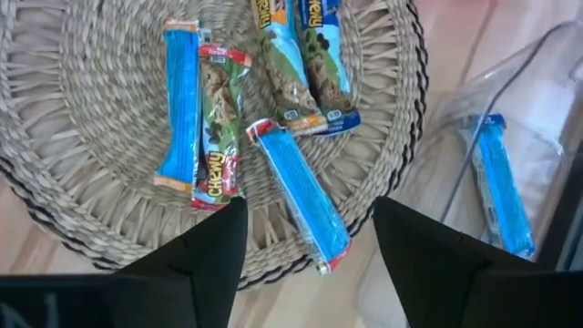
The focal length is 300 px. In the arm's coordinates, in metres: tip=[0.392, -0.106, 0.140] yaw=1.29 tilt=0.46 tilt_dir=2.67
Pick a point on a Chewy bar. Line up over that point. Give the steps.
Chewy bar: at (316, 215)
Going straight down, the gripper lands at: (288, 199)
Error right in the picture ≈ 0.021 m
Error up in the picture ≈ -0.013 m
Picture right, in the arm's axes = (cos(yaw), sin(yaw)) = (cos(1.29), sin(1.29)) = (0.277, 0.961)
Picture up, in the arm's axes = (-sin(yaw), cos(yaw)) = (-0.961, 0.277)
Move = error right · picture right + error up · picture up = 0.021 · (0.277, 0.961) + (-0.013) · (-0.961, 0.277) = (0.018, 0.017) m
Target = tip + move = (0.392, -0.106) + (0.018, 0.017) = (0.410, -0.089) m
Length of the move = √(0.018² + 0.017²) = 0.025 m
Lined up before the move (within 0.02 m)? 0.025 ≥ 0.02, so no
